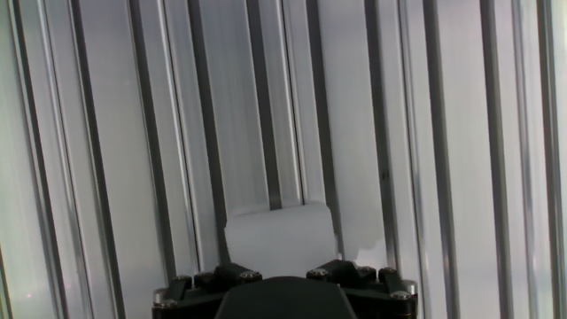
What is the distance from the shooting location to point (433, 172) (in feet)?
0.93

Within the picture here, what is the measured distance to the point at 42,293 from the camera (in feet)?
0.93

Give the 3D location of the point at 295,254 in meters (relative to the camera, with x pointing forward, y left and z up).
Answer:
(0.248, -0.005, -0.055)

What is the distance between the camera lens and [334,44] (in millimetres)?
274

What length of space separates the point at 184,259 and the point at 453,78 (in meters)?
0.23

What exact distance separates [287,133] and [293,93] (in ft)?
0.09

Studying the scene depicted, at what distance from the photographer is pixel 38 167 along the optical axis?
0.902ft

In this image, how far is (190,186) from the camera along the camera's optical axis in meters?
0.28

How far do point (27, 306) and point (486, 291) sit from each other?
12.95 inches

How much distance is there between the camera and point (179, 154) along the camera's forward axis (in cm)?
27.7

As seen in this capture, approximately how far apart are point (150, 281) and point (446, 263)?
0.694 feet

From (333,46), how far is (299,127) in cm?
5.9

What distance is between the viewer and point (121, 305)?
28.5 cm

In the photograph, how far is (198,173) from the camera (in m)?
0.28

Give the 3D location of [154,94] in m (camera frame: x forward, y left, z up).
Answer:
(0.273, 0.090, 0.048)

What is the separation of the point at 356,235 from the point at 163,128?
0.15m

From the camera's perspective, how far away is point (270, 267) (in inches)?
9.69

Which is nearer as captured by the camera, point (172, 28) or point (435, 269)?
point (172, 28)

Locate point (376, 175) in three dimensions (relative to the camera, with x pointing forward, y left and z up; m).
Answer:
(0.283, -0.064, -0.007)
